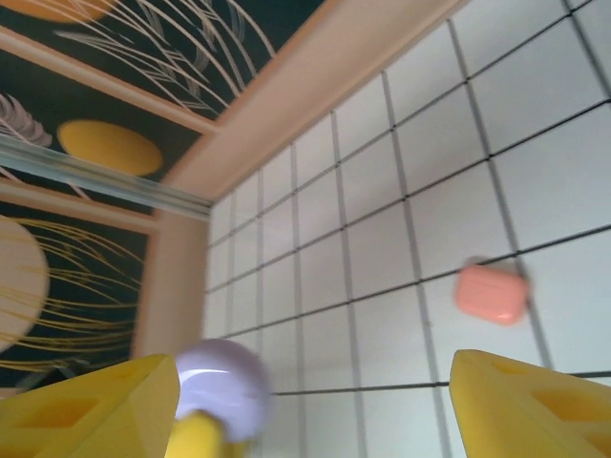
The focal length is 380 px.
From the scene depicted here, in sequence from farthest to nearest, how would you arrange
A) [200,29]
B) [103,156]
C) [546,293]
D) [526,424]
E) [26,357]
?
[103,156] → [26,357] → [200,29] → [546,293] → [526,424]

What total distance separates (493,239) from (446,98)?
0.175 m

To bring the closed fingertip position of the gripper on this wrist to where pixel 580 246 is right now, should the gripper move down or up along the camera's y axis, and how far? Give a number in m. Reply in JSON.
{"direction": "up", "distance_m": 0.024}

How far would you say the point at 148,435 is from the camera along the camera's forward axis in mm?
78

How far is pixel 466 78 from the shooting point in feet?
1.336

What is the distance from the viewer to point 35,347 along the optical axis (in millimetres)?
629

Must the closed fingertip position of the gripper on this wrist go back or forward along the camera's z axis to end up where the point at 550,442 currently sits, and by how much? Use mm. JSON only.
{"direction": "back", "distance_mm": 37}

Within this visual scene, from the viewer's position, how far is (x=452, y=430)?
33.1 cm

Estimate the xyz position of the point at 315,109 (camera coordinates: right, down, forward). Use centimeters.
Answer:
(1.7, -20.3, 61.9)

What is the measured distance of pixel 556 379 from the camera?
72 mm

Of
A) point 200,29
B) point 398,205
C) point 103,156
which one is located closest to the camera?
point 398,205

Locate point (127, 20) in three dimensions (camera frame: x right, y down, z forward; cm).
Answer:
(-22.6, -27.0, 47.4)

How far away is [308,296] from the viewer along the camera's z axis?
526mm

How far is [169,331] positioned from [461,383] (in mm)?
776

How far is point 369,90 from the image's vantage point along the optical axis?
1.732ft

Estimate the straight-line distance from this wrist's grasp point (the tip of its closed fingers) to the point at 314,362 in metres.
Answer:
0.416

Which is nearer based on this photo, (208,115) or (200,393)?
(200,393)

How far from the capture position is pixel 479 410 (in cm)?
7.9

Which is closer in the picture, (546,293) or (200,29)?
(546,293)

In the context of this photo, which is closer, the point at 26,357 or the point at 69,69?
the point at 69,69

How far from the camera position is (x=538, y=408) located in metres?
0.063

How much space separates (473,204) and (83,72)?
560mm

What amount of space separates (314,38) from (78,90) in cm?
37.3

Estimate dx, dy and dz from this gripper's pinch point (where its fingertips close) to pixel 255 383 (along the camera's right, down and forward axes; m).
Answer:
(-0.023, 0.030, 0.067)

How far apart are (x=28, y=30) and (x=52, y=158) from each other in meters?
0.294

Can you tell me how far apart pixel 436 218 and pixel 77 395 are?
375mm

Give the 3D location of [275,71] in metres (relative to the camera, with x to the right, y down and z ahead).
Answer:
(-0.044, -0.239, 0.555)
